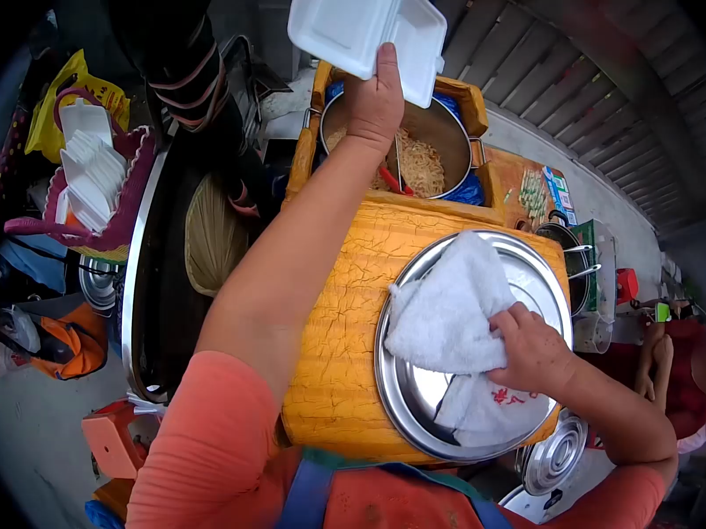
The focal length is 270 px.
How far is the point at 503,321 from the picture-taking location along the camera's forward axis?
29.3 centimetres

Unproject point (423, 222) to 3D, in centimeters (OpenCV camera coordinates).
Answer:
(10.3, -6.2, 38.7)

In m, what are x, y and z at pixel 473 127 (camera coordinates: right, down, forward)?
(0.295, -0.346, 0.567)

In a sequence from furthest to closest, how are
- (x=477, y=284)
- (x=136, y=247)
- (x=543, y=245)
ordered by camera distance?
(x=543, y=245)
(x=477, y=284)
(x=136, y=247)

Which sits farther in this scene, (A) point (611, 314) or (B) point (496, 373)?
(A) point (611, 314)

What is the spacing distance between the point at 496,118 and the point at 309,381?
2045mm

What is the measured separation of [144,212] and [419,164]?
66.6 cm

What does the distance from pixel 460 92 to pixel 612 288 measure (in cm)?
87.3

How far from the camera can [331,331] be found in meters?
0.343

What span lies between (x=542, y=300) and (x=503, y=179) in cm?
68.9

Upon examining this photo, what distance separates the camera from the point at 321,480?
18.8 cm

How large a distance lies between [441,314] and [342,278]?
13.5cm

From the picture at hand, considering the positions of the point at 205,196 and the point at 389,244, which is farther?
the point at 205,196

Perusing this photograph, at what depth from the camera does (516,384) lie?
0.840 feet

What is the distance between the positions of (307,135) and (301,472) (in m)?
0.524

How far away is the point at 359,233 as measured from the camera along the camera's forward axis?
0.374 metres

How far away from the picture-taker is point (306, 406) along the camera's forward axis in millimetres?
316

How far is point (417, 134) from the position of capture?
78.1 centimetres

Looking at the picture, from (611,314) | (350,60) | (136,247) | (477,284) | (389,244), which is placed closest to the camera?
(350,60)

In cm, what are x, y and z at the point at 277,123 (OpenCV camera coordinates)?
(-25.2, -46.6, 79.0)

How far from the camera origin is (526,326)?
0.272 metres

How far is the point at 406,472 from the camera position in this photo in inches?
9.10

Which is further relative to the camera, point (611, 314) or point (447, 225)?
point (611, 314)
